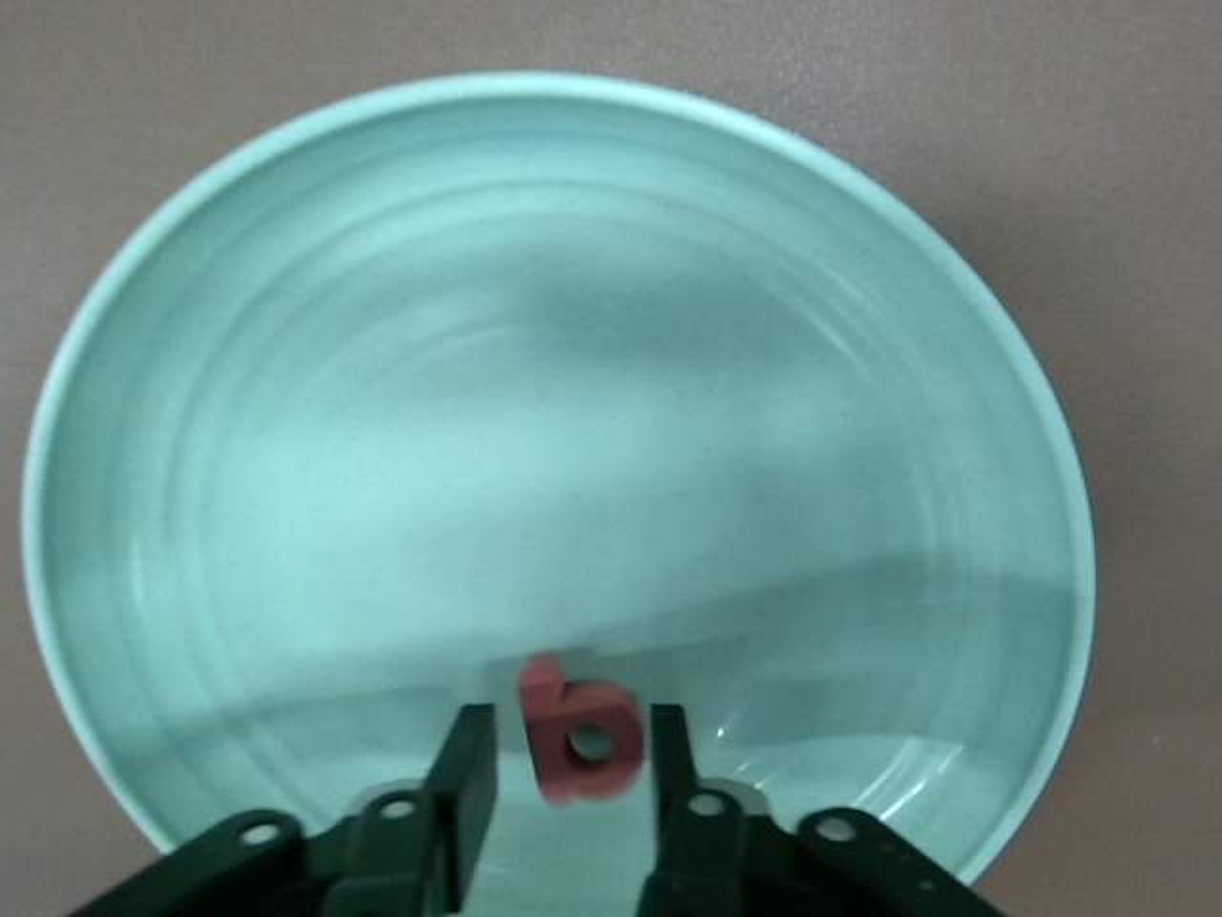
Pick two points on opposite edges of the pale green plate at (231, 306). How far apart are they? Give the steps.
Real size ≈ 18.5 cm
Opposite edges: (23, 494), (1085, 494)
Size in pixels = 1085 - 23 = 1062 px
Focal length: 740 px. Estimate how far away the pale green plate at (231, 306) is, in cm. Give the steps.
Distance = focal length · real size / size in pixels = 740 · 18.5 / 1062 = 12.9 cm
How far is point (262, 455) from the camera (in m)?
0.15
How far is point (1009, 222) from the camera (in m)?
0.13
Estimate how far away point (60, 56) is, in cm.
13.3
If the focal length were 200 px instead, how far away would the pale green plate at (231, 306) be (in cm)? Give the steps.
Distance = focal length · real size / size in pixels = 200 · 18.5 / 1062 = 3.5 cm
